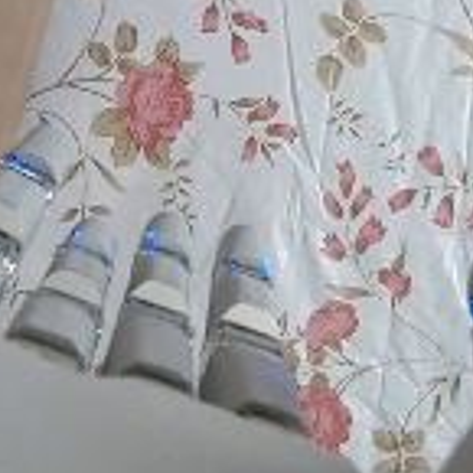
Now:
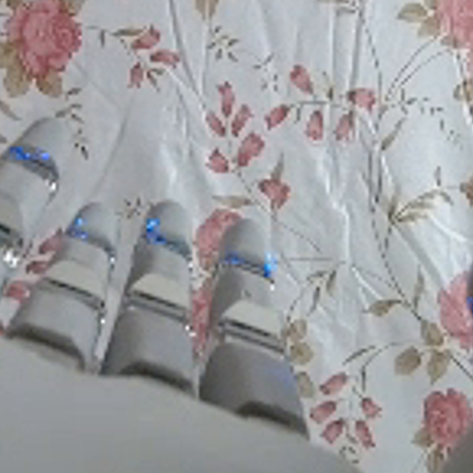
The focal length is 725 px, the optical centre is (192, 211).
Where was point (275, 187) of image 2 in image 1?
[396, 279]
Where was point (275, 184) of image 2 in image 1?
[396, 275]
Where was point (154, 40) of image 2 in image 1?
[272, 112]
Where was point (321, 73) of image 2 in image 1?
[453, 155]
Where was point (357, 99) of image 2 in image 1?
out of view
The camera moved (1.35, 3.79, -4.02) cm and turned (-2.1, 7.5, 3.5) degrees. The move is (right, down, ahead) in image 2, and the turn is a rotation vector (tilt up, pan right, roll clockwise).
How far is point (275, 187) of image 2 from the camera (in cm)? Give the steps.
Same point in image 1: (396, 279)
Lens distortion: small, but non-square pixels can throw off triangulation
Depth ≈ 59.4 cm
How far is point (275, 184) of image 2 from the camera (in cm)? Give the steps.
Same point in image 1: (396, 275)
Lens distortion: small, but non-square pixels can throw off triangulation
Depth ≈ 59.4 cm
